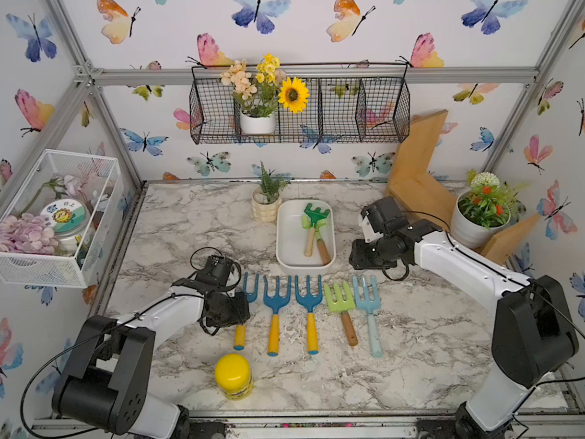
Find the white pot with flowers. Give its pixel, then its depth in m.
(258, 95), 0.880 m
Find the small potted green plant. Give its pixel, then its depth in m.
(266, 199), 1.122 m
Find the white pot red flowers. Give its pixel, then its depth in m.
(487, 204), 0.837 m
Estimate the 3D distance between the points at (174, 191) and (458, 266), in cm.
95.0
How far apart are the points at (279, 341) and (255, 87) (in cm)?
62.0
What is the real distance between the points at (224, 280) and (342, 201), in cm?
55.6
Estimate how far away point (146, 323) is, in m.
0.502
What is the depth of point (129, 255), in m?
1.052
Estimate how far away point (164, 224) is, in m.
1.119
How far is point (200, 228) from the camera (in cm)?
111.2
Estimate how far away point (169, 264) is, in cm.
103.6
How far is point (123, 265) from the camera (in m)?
1.033
